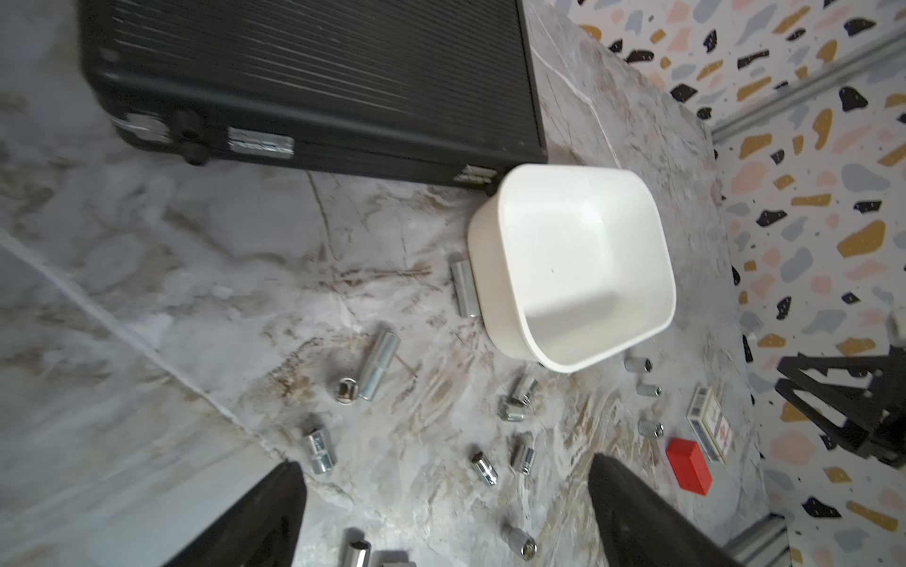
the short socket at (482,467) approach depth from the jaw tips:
11.3 cm
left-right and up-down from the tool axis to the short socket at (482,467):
right by 2.9 cm / down by 15.0 cm
